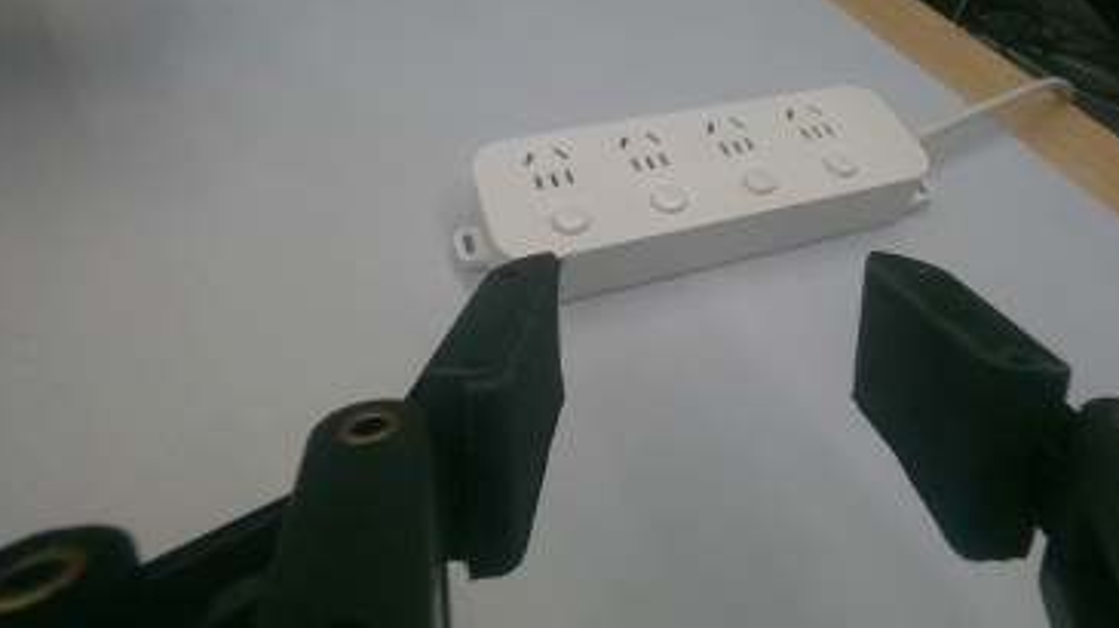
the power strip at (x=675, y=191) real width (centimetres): 7.1
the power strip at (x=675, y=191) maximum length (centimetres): 21.2
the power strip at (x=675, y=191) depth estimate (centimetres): 27.5
